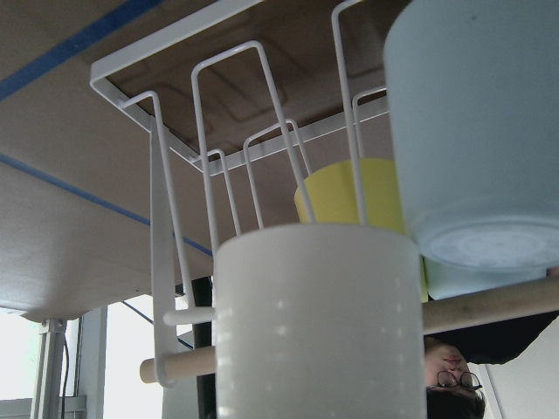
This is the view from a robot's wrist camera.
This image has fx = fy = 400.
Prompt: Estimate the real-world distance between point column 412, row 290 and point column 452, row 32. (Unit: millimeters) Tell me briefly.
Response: roughly 82 mm

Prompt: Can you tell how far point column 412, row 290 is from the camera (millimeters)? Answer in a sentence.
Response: It's roughly 110 mm from the lens.

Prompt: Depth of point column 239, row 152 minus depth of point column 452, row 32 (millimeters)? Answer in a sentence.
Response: Point column 239, row 152 is farther by 212 mm.

